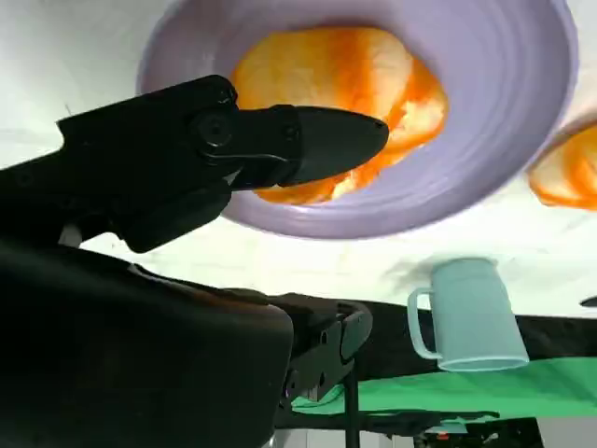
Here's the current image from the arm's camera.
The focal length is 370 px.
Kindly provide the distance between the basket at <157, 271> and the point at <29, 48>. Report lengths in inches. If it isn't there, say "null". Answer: null
Locate a plate with one point. If it isn't there, say "null". Answer: <504, 140>
